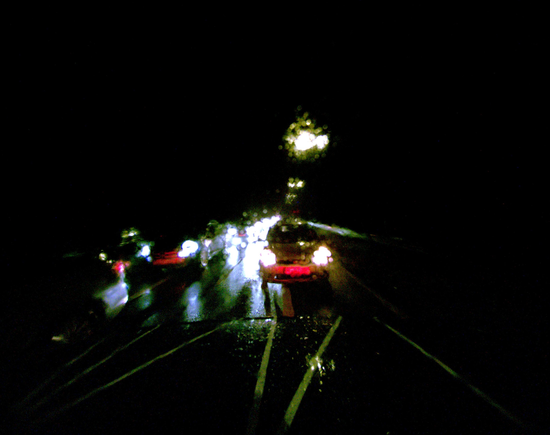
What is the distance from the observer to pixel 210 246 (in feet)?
23.8

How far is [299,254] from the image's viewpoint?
14.1 feet

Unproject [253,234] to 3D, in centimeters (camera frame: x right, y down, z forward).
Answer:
(-161, 107, 1389)

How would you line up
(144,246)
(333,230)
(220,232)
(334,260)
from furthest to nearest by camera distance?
(333,230)
(220,232)
(334,260)
(144,246)

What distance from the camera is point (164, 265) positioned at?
5575 millimetres

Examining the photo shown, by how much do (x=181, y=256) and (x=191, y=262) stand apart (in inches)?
12.8

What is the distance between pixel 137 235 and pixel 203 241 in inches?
74.3

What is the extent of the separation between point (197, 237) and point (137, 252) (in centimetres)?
320

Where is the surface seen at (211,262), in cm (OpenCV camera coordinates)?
(-254, 169, 764)

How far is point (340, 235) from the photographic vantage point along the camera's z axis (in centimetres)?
1157

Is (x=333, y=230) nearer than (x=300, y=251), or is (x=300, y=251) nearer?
(x=300, y=251)

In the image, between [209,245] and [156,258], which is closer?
[156,258]

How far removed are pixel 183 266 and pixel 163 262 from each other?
21.5 inches

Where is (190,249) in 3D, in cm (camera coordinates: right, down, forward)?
(-260, 91, 583)

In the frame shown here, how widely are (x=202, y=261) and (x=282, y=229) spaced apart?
2.97 meters

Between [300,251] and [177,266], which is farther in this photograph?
[177,266]

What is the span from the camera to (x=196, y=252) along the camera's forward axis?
6.01 metres

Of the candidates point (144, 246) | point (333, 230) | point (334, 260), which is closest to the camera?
point (144, 246)

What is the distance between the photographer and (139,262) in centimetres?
539

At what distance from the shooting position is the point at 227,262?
771 centimetres

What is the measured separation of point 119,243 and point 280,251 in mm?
5855

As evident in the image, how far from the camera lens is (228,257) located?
28.9 ft

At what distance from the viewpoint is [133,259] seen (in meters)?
5.40
